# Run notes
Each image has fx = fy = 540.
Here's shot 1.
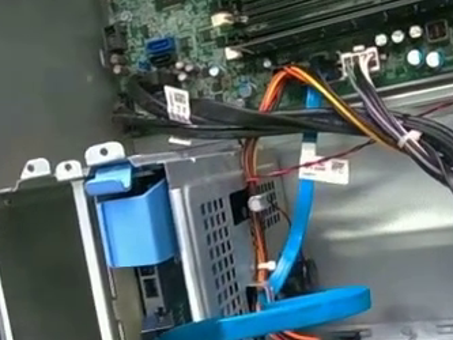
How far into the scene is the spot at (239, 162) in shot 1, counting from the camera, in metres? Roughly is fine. 0.28
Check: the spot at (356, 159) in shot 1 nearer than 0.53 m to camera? Yes
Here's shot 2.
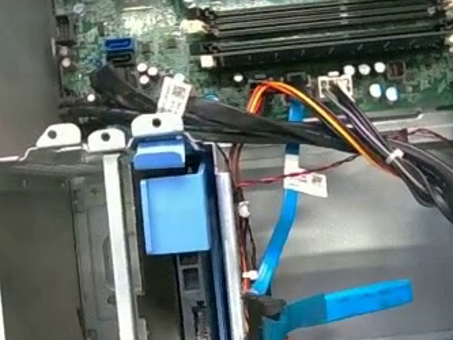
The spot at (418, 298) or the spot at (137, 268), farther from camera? spot at (418, 298)
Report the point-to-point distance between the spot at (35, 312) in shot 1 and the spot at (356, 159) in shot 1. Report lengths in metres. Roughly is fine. 0.20
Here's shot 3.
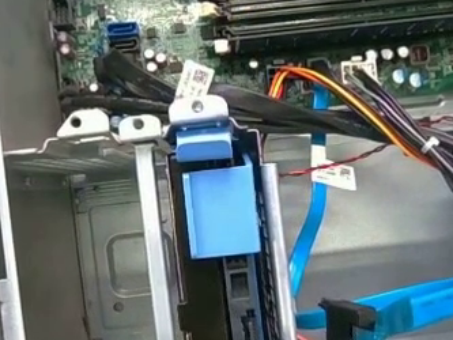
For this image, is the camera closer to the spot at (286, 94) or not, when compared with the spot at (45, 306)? No
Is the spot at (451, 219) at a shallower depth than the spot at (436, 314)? No
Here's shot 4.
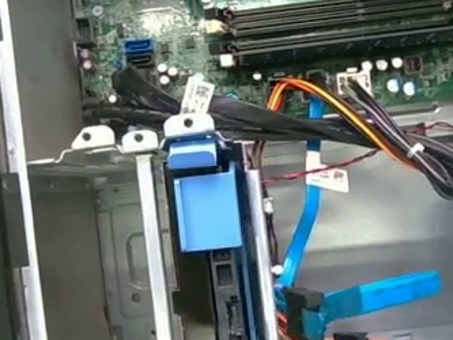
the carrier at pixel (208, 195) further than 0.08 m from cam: Yes
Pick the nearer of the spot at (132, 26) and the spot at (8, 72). spot at (8, 72)
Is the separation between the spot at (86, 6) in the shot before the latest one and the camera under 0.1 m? No
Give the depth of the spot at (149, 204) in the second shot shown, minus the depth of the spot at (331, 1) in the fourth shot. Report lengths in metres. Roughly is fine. -0.14
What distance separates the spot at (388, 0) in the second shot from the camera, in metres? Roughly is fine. 0.32
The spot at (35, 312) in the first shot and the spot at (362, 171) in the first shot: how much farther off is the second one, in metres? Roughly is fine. 0.07
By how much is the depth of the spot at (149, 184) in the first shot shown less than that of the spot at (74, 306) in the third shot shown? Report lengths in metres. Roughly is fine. 0.07
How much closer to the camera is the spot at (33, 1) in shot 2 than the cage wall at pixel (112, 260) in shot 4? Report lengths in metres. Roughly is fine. 0.05
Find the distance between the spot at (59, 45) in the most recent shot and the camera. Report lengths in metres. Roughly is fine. 0.30
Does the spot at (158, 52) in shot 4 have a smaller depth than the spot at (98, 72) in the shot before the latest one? No
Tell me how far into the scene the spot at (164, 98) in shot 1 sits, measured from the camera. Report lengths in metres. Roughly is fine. 0.29
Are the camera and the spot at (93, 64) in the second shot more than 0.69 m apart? No
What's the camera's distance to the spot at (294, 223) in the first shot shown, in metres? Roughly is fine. 0.27
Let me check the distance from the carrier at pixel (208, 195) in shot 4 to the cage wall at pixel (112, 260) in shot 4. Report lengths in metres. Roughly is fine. 0.18
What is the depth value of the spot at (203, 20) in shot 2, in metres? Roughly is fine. 0.31
